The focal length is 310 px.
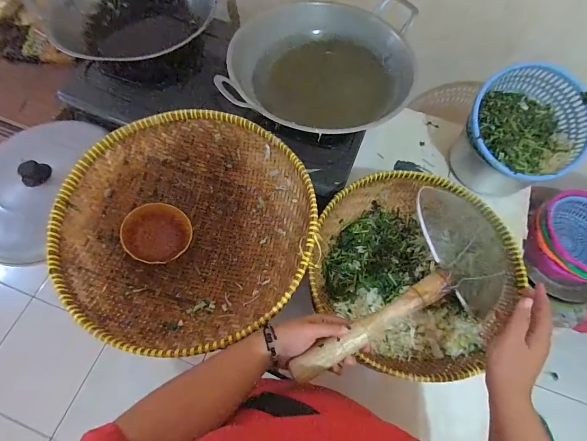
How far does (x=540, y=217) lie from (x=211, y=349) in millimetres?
1149

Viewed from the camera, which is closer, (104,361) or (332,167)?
(332,167)

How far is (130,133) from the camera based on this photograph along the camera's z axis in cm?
61.3

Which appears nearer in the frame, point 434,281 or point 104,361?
point 434,281

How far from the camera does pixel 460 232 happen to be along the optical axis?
0.602 metres

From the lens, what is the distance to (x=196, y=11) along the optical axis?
29.78 inches

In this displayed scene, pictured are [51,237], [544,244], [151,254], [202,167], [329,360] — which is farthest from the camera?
[544,244]

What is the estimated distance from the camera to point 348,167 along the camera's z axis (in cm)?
67.1

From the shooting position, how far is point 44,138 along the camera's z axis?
2.442ft

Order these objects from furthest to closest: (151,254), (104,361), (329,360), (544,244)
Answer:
1. (104,361)
2. (544,244)
3. (151,254)
4. (329,360)

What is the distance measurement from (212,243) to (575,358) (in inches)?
63.91

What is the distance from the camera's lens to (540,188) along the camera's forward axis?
132.9 cm

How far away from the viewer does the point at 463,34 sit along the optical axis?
91.7 cm

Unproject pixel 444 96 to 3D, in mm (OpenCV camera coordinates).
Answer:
(528, -434, 1085)

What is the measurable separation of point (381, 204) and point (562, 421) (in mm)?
1510

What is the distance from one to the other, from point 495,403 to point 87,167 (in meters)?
0.737

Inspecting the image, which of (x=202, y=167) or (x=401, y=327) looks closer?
(x=401, y=327)

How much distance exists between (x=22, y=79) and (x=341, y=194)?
1.092 m

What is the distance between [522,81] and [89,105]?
1.086m

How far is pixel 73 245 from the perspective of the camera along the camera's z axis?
0.553m

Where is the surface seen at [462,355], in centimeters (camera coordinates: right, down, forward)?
(28.2, 22.6, 52.0)

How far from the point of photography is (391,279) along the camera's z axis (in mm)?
594

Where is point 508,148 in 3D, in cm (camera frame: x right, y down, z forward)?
(47.9, -16.0, 69.1)
